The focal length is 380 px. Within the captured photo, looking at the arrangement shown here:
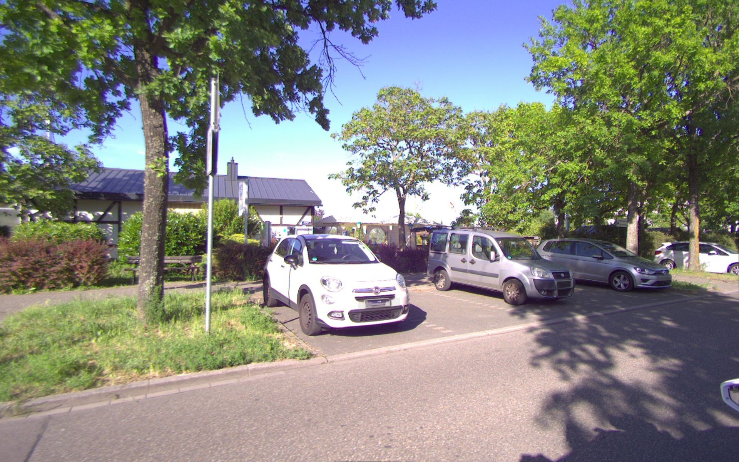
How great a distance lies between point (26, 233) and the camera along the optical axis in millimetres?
11232

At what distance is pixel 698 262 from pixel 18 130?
27030 mm

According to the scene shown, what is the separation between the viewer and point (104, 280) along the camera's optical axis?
10.8 meters

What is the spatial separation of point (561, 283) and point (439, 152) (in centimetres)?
1255

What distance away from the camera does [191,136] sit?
8264mm

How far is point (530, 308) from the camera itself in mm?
8084

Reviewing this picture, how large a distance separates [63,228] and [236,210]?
5.16 m

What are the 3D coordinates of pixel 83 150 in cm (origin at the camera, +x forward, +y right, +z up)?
(1377, -1051, 289)

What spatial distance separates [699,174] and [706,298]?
13.0m

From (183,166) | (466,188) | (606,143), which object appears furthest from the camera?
(466,188)

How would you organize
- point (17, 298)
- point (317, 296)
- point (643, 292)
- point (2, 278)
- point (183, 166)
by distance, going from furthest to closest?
1. point (643, 292)
2. point (2, 278)
3. point (17, 298)
4. point (183, 166)
5. point (317, 296)

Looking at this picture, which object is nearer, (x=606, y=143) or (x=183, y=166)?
(x=183, y=166)

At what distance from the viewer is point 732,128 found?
17578mm

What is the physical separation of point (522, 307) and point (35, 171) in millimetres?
16612

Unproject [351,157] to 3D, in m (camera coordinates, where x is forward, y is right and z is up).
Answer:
(20.10, -1.12, 3.88)

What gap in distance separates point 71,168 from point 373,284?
14.1m

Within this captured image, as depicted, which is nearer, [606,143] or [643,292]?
[643,292]

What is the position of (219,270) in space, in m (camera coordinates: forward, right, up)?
(11.51, -4.65, -1.05)

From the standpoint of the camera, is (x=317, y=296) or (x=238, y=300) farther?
(x=238, y=300)

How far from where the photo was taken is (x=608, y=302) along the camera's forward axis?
9.34 meters

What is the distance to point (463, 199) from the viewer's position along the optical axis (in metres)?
20.4

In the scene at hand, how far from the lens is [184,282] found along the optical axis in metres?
10.9

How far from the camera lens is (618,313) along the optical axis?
7.91m
